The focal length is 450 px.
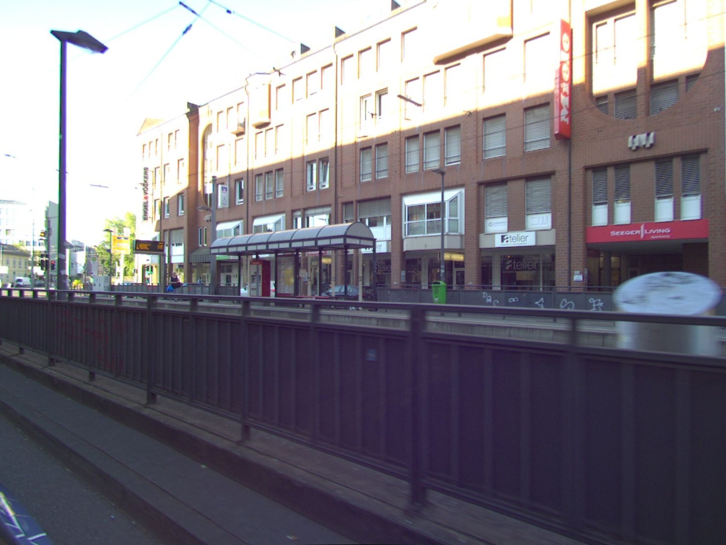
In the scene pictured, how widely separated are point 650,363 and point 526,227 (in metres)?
15.2

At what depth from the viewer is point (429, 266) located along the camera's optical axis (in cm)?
2916

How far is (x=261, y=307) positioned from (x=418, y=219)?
11.1 meters

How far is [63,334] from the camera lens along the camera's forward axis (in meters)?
5.45

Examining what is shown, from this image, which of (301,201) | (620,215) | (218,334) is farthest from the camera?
(301,201)

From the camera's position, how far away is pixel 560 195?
68.3 feet

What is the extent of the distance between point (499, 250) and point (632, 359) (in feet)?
59.7

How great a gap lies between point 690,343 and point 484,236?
602 inches

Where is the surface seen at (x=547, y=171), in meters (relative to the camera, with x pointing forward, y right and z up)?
(21.20, 8.61, 4.56)

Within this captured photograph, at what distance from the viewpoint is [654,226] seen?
18.7 meters

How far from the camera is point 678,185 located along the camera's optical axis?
59.5 ft

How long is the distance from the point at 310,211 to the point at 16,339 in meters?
25.7

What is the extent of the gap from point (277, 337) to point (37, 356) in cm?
528

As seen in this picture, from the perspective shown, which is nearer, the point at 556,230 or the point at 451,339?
the point at 451,339

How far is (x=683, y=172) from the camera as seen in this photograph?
18.2 metres

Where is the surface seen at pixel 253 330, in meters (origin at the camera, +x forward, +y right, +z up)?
(12.68, -3.07, -1.59)

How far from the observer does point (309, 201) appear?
31535mm

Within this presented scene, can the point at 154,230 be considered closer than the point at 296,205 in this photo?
No

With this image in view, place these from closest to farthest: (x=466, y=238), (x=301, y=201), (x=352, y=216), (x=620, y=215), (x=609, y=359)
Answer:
(x=609, y=359) → (x=620, y=215) → (x=466, y=238) → (x=352, y=216) → (x=301, y=201)

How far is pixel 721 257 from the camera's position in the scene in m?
17.1

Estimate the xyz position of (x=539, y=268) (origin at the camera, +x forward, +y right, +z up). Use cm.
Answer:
(2465, 955, 21)

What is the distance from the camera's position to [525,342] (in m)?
10.3

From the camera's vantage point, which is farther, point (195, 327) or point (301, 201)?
point (301, 201)
